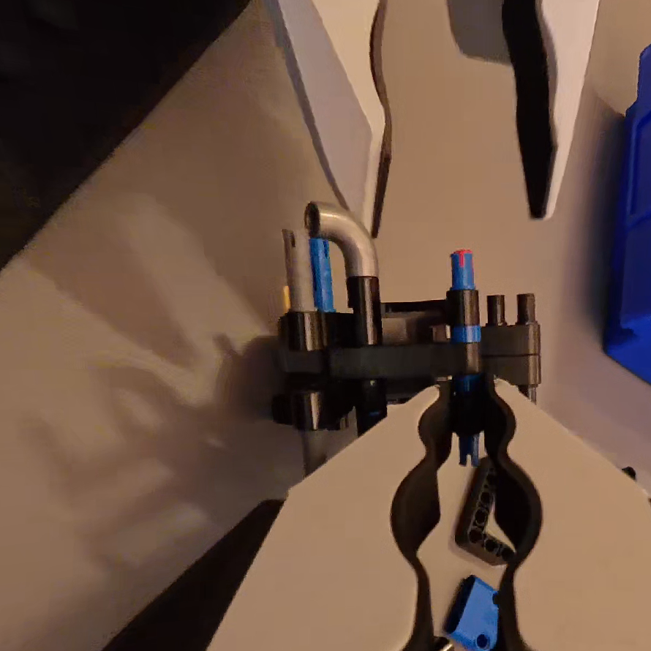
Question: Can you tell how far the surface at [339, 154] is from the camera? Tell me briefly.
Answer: About 0.150m from the camera.

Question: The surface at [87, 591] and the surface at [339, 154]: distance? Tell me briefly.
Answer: They're about 0.122m apart.

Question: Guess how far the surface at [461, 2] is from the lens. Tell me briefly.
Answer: Around 0.195m.

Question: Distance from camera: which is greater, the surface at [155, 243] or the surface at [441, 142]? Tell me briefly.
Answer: That would be the surface at [441, 142].

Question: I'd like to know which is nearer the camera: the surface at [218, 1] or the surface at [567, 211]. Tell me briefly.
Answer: Looks like the surface at [218, 1].

